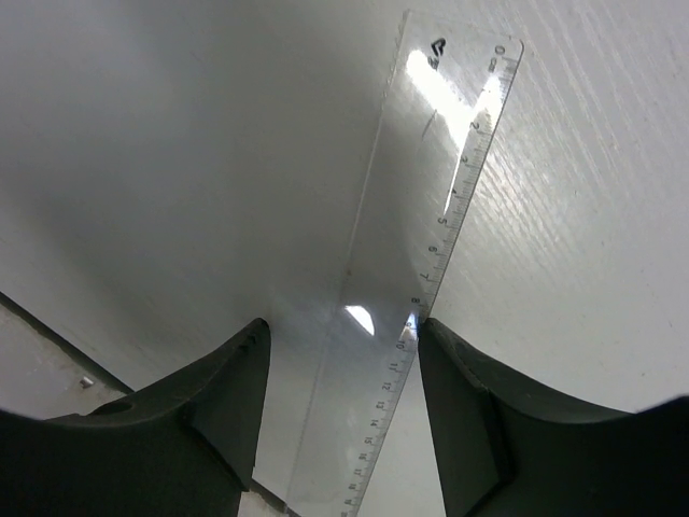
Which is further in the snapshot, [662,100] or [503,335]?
[503,335]

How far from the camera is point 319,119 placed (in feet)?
0.39

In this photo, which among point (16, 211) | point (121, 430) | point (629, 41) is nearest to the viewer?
point (121, 430)

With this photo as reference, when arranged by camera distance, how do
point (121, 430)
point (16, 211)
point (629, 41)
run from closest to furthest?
point (121, 430)
point (629, 41)
point (16, 211)

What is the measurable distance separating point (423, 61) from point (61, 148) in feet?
0.35

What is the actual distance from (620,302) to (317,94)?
123mm

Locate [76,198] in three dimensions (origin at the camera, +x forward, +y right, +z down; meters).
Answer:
(0.130, -0.084, -0.019)

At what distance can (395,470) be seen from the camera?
18.3 centimetres

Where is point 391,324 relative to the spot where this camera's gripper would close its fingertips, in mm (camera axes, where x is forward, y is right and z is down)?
(1, 17, -1)

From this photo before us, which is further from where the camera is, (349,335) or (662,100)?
(349,335)

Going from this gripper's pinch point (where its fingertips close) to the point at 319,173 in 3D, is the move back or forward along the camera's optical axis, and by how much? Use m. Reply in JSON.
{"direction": "back", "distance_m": 0.022}

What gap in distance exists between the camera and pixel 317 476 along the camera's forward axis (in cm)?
18.5

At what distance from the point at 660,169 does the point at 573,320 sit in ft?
0.18

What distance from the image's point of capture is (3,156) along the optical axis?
12.3 centimetres

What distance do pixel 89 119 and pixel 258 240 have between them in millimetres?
59

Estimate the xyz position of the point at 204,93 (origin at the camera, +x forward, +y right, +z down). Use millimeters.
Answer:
(116, -40, -47)

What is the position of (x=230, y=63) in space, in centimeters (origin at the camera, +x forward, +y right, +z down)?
(11.3, -3.2, -5.3)

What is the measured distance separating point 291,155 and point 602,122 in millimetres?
90

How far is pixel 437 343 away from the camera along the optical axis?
11.8 centimetres

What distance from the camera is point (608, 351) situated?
0.15m

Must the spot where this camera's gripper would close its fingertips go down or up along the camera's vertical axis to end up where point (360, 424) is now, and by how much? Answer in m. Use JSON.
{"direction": "down", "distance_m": 0.043}

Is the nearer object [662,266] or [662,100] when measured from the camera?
[662,100]

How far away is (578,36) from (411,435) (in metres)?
0.15

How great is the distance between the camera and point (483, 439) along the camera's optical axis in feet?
0.26

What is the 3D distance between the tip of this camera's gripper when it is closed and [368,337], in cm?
1.1

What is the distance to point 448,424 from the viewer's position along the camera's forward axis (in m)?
0.11

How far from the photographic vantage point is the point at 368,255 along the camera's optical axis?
13.8cm
